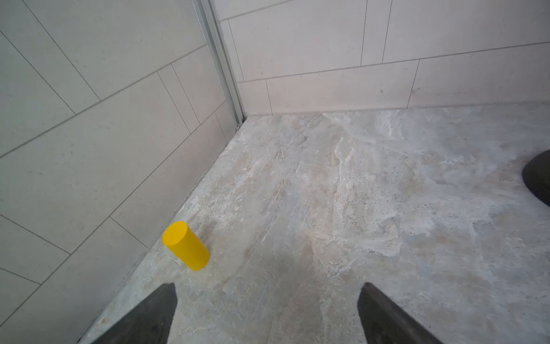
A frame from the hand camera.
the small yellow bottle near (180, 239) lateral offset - left 9.3 cm
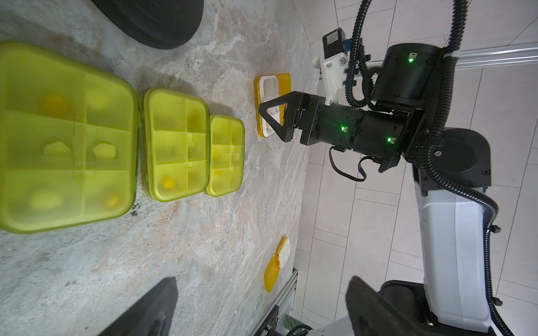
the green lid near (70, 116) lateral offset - left 11.4 cm
